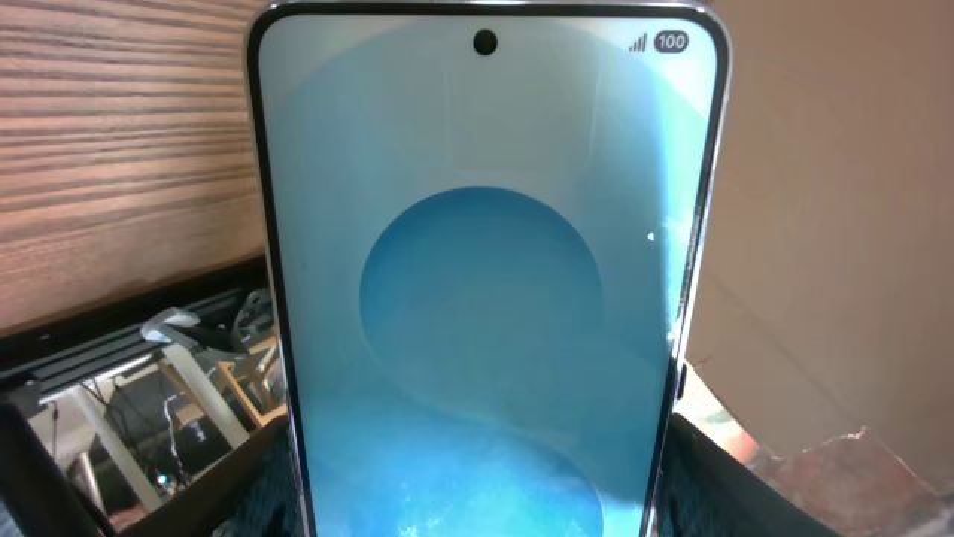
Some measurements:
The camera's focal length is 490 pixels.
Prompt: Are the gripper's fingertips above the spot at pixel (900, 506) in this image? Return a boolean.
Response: True

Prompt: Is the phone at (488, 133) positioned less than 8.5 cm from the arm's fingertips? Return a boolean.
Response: True

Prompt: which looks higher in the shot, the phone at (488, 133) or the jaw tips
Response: The phone at (488, 133)

